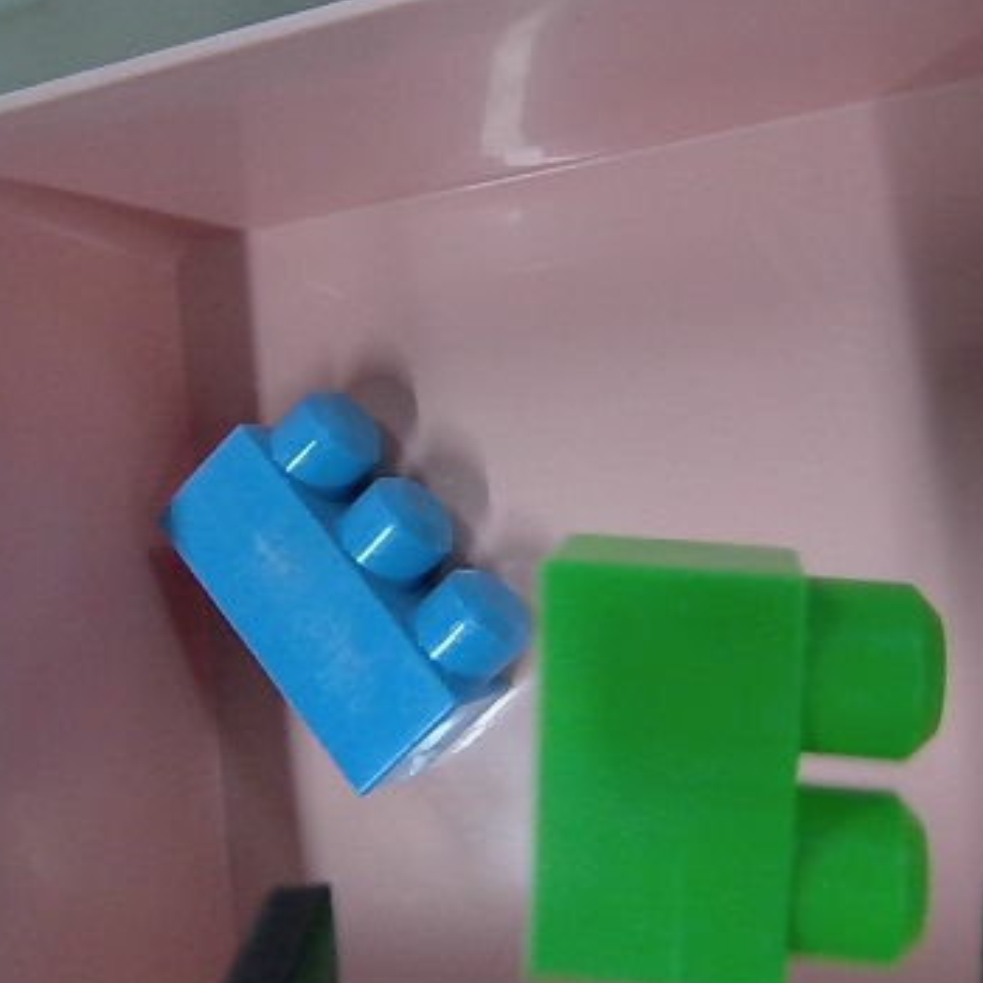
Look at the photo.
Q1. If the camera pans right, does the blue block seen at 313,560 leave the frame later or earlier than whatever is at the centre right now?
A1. earlier

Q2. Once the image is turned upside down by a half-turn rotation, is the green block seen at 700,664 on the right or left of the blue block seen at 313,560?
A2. left

